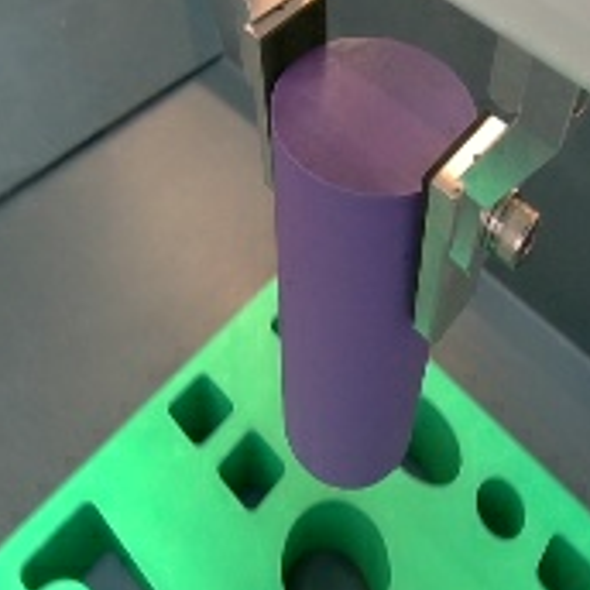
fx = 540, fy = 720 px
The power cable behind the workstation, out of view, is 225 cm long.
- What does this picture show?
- It shows a gripper holding a purple cylinder above a green board with holes in it.
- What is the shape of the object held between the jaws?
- A cylinder
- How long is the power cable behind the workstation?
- The power cable is 225 cm long.
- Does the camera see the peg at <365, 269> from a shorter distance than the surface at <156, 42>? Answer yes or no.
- yes
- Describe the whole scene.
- A metal gripper holds a purple cylinder upright between its two jaws. Below it is a bright green board with round, square and other holes cut into it. The board sits on a dull grey-brown surface with darker grey panels behind.
